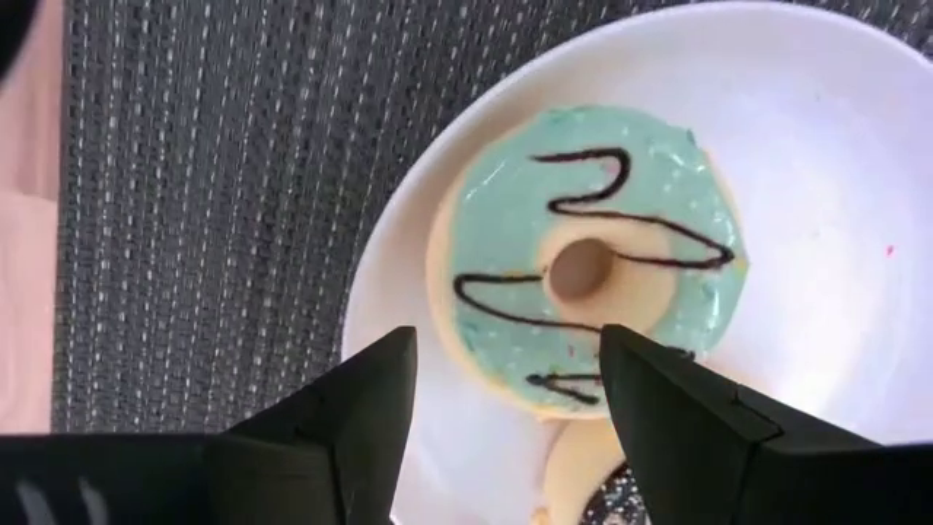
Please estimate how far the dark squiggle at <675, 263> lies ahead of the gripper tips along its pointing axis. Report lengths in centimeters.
1.0
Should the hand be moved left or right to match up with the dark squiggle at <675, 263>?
right
